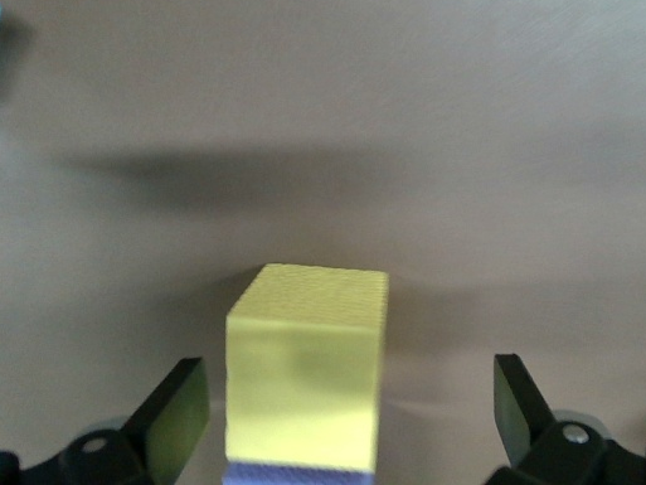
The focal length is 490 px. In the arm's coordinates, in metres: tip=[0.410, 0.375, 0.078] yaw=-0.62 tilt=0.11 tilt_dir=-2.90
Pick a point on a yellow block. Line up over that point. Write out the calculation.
Yellow block: at (309, 364)
Where the gripper would land: (353, 357)
Gap right in the picture ≈ -0.015 m
Gap up in the picture ≈ -0.003 m
Picture right, in the arm's axes = (cos(yaw), sin(yaw)) = (cos(-0.62), sin(-0.62)) = (0.814, -0.581)
Picture up, in the arm's axes = (-sin(yaw), cos(yaw)) = (0.581, 0.814)
Move = gap right * picture right + gap up * picture up = -0.015 * (0.814, -0.581) + (-0.003) * (0.581, 0.814) = (-0.014, 0.006) m
Target = tip + move = (0.410, 0.375) + (-0.014, 0.006) = (0.396, 0.381) m
Distance to move = sqrt((-0.014)^2 + 0.006^2) = 0.015 m
Lined up to begin with (within 0.02 m)? 0.015 < 0.02, so yes
